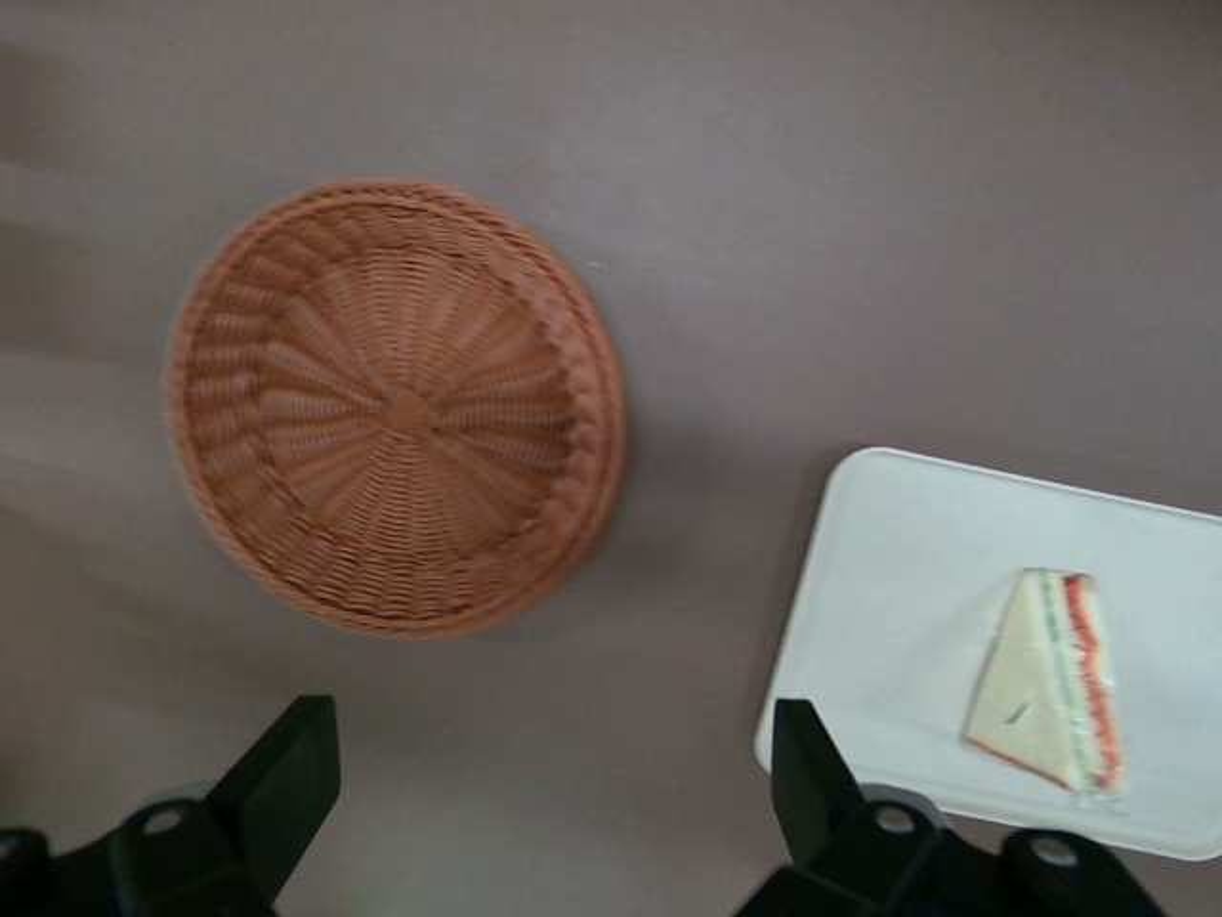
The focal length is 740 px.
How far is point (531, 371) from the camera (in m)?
0.497
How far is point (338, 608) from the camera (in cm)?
50.4
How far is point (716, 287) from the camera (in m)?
0.493
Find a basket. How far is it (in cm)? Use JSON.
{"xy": [396, 402], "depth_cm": 50.3}
